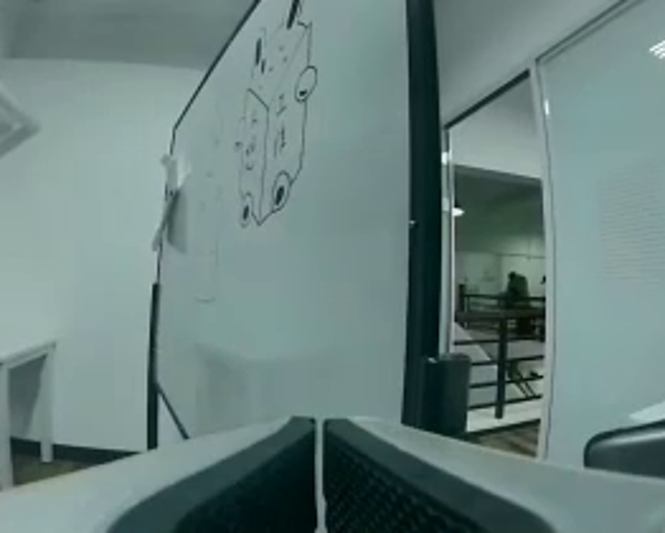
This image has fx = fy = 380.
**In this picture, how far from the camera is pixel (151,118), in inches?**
About 85.7 in

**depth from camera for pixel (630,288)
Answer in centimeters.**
About 134.9 cm

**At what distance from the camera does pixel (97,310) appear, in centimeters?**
About 205.7 cm

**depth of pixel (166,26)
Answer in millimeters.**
About 2265 mm

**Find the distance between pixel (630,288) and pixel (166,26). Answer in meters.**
About 3.127 m

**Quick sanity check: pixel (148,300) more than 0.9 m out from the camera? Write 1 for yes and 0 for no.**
1

